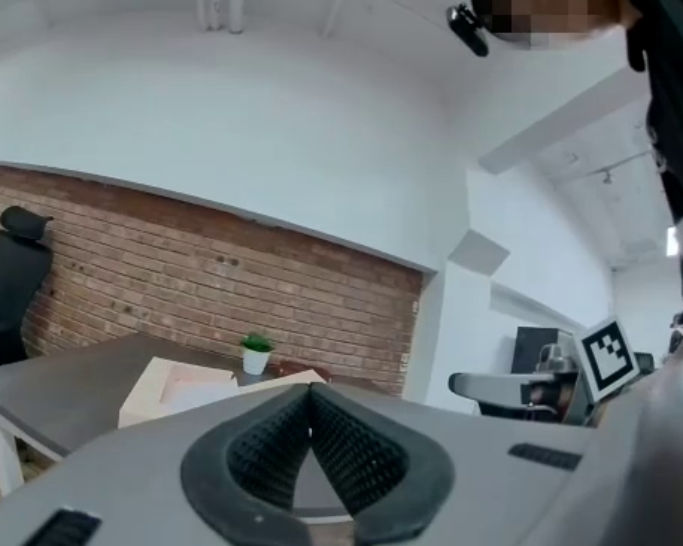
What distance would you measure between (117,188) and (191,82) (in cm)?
74.5

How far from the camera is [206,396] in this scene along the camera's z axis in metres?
0.44

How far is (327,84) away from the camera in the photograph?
121.1cm

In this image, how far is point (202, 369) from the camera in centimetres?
55.3

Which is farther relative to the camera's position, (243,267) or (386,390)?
(386,390)

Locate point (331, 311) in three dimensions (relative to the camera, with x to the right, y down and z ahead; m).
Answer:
(-0.049, 0.198, 1.156)

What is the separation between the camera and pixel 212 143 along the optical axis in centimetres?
90.7

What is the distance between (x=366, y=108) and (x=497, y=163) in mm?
904

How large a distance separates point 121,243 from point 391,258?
1413mm

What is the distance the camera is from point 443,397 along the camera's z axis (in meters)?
1.10

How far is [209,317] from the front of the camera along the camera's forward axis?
0.93m

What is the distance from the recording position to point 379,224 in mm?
1171

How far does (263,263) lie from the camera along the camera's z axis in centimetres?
106.2

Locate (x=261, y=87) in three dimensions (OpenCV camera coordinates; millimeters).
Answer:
(-429, -1094, 1045)

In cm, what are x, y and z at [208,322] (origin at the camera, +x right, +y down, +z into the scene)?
(-62.0, 23.5, 92.3)

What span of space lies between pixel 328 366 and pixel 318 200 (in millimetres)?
839

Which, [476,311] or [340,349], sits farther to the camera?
[476,311]

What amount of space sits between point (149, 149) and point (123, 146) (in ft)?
0.55

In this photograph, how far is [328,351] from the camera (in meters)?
1.12

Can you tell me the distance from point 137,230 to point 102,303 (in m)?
0.41

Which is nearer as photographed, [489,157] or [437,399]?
[437,399]
